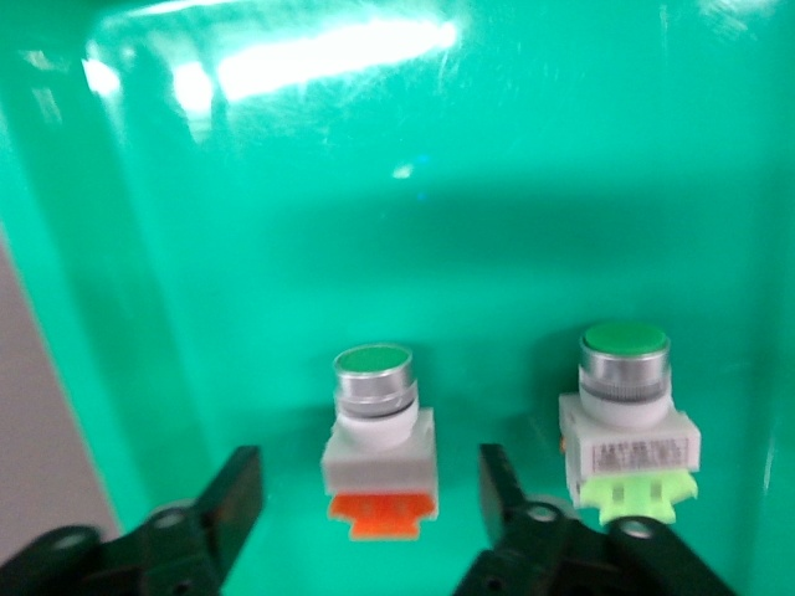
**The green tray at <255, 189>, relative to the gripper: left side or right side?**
Left, no doubt.

